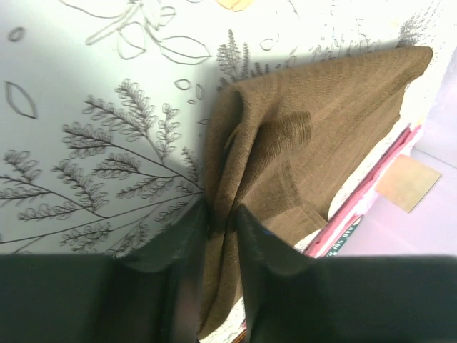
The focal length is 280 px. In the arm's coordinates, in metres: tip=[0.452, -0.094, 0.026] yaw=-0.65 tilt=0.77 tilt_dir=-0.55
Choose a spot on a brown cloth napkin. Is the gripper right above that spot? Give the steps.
Brown cloth napkin: at (290, 131)
Where the gripper would land: (220, 207)
Error right in the image ≈ 0.039 m
Error up in the image ≈ 0.036 m
Image right, in the arm's axes = (cos(yaw), sin(yaw)) = (cos(-0.65), sin(-0.65)) = (0.796, -0.605)
Image up, in the arm's axes = (-sin(yaw), cos(yaw)) = (0.605, 0.796)
Move = error right · image right + error up · image up = 0.039 · (0.796, -0.605) + 0.036 · (0.605, 0.796) = (0.053, 0.005) m
Goal = tip + move = (0.452, -0.094) + (0.053, 0.005) = (0.505, -0.089) m
Length of the move = √(0.053² + 0.005²) = 0.053 m
Lined up (within 0.02 m)? 0.053 ≥ 0.02, so no
